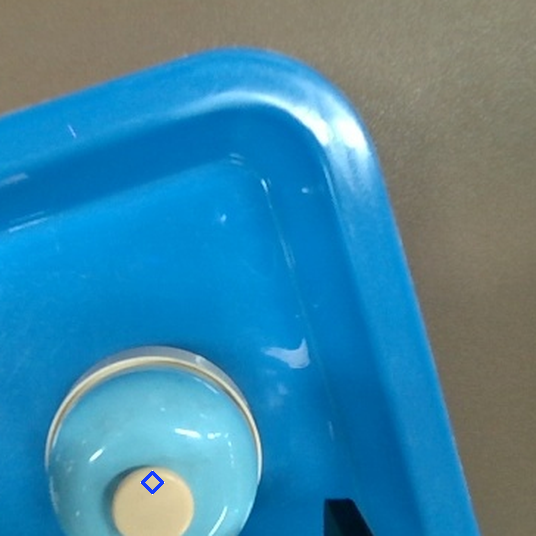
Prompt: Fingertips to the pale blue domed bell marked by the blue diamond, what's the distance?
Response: 1.2 in, roughly.

